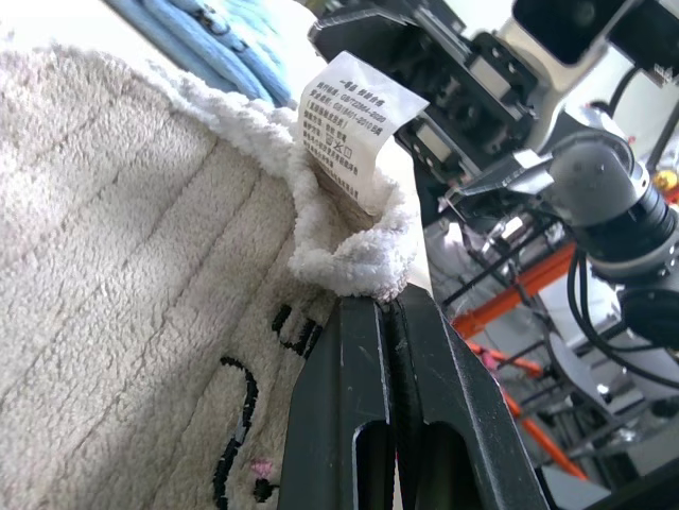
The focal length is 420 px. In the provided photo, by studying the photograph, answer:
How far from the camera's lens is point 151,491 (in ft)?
0.227

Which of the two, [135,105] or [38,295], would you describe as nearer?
[38,295]

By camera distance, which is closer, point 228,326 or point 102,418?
point 102,418

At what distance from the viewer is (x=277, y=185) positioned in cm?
12.1

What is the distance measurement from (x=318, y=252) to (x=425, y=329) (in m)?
0.027

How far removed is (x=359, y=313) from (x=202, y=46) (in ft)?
0.908

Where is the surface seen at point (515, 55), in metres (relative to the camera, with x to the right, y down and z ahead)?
(0.073, -0.084, 0.173)

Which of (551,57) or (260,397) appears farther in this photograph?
(551,57)

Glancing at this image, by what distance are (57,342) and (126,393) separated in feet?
0.051

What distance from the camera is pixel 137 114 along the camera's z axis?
0.368 feet

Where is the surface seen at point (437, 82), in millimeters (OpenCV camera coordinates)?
(43, -78, 185)

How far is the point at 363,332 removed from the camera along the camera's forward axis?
0.069m

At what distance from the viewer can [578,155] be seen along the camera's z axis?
0.799 ft

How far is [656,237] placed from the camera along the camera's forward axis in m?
0.266

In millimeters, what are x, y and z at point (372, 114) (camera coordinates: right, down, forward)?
(7, -32, 94)

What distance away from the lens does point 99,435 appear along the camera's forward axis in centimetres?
6.9

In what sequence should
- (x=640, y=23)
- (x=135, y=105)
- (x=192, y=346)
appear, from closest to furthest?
(x=192, y=346), (x=135, y=105), (x=640, y=23)

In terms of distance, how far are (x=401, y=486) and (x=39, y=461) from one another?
2.18 inches

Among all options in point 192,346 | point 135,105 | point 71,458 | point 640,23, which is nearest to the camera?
point 71,458

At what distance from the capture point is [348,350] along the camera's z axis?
0.066 m

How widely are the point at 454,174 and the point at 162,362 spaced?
14.6cm

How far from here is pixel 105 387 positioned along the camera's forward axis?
7.4 cm

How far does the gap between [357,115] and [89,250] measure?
6.6cm
